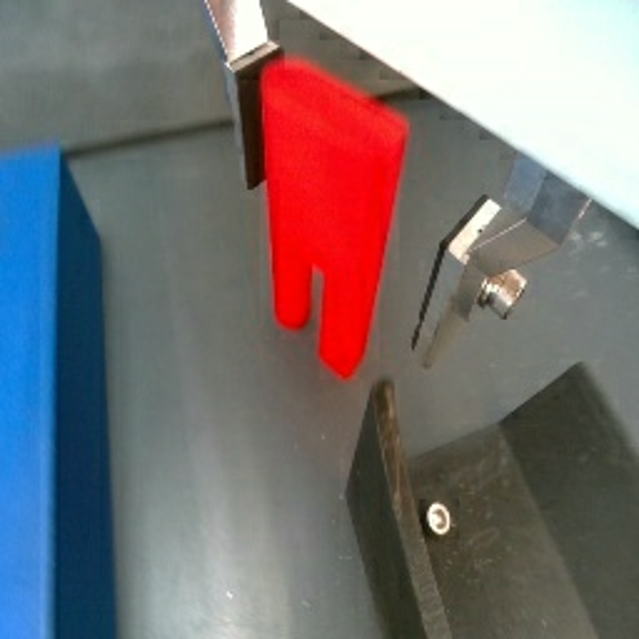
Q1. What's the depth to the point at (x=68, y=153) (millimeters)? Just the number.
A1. 261

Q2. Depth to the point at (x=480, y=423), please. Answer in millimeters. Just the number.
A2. 191

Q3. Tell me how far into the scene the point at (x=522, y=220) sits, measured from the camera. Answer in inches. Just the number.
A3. 3.7

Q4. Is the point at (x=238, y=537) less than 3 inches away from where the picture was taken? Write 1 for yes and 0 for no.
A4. 0

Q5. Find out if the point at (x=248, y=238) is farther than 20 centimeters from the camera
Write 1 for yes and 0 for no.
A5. 1

